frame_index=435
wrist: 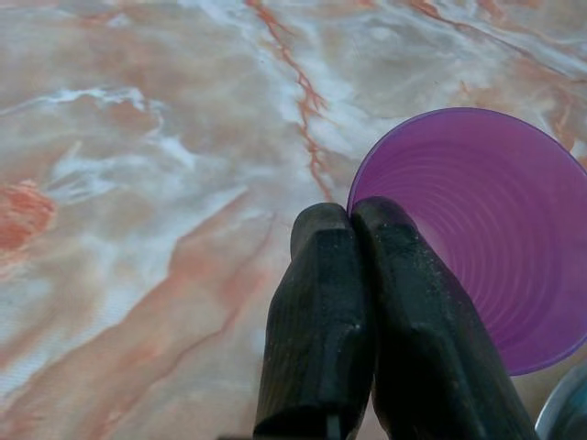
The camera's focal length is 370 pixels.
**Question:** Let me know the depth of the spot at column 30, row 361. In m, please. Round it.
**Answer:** 0.15

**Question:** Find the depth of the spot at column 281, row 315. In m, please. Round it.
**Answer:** 0.06

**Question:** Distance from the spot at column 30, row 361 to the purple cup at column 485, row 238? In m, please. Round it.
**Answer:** 0.19

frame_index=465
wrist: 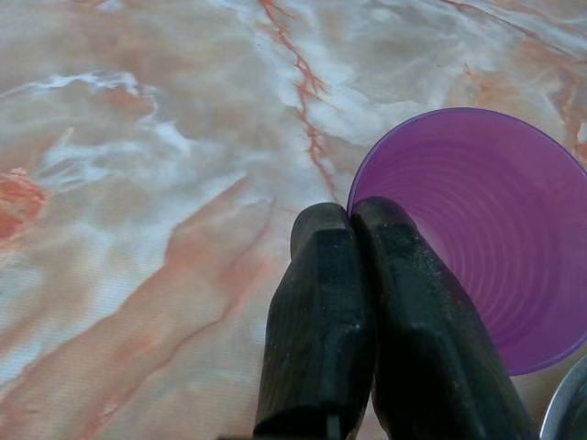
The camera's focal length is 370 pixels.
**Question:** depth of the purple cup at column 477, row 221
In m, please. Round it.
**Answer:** 0.14

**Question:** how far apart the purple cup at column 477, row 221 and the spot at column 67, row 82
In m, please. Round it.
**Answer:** 0.25

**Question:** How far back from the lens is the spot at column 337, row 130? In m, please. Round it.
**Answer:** 0.24

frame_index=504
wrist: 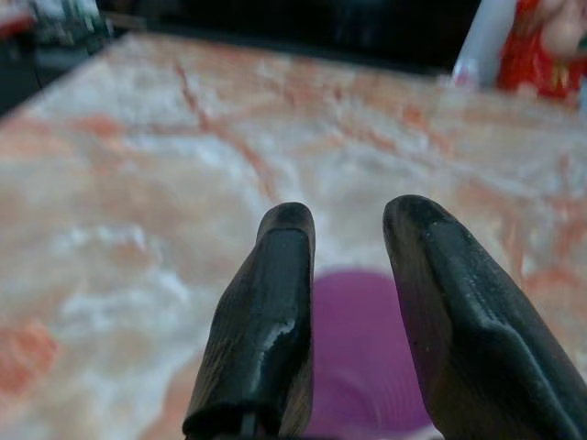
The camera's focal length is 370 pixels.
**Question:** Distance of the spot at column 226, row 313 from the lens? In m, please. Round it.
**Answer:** 0.06

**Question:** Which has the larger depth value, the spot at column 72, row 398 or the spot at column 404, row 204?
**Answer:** spot at column 72, row 398

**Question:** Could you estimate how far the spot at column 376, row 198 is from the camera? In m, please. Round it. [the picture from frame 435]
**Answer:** 0.09

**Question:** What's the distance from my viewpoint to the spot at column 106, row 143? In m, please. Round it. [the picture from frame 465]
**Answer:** 0.21

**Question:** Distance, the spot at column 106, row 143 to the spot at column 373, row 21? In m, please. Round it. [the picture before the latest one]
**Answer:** 0.25

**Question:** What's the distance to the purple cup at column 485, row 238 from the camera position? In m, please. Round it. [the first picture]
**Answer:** 0.14

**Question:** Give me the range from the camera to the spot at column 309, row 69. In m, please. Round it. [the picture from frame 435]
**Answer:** 0.30

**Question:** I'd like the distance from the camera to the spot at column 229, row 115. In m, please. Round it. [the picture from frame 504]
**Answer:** 0.47

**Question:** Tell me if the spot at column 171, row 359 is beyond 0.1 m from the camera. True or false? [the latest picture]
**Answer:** true

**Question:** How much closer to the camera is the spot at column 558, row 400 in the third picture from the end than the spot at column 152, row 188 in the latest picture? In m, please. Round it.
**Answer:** 0.19

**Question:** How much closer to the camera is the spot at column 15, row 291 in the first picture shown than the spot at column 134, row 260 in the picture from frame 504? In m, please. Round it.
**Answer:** 0.10

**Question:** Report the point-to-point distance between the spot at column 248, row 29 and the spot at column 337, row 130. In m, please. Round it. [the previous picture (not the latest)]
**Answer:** 0.12

